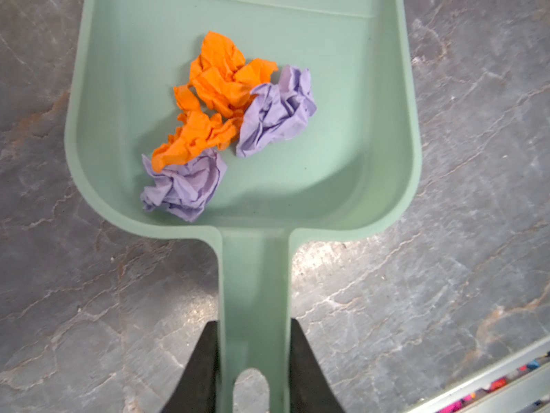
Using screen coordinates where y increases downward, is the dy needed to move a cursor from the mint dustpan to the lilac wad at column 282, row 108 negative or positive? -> negative
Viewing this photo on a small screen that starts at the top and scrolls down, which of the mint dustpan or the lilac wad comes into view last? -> the mint dustpan
